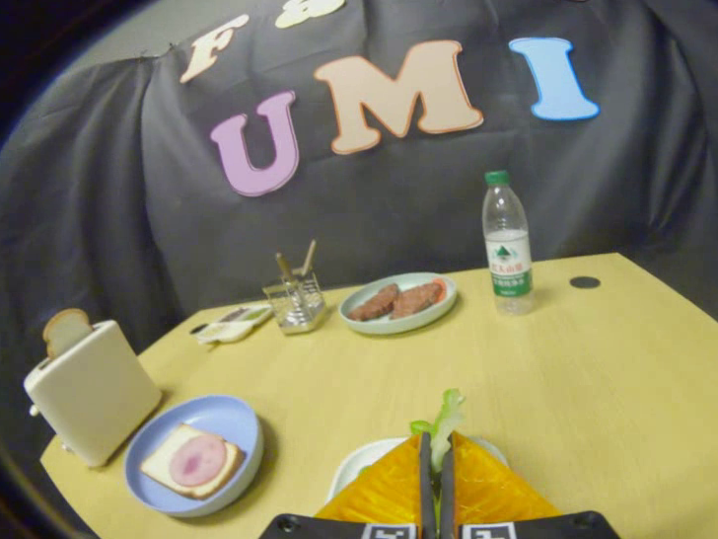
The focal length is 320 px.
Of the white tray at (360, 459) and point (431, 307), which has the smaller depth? white tray at (360, 459)
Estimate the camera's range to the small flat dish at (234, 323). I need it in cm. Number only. 71.9
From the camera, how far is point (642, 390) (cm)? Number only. 20.4
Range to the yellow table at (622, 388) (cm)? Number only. 22.0
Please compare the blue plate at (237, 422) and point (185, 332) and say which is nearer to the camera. blue plate at (237, 422)
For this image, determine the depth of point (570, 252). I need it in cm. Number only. 64.6
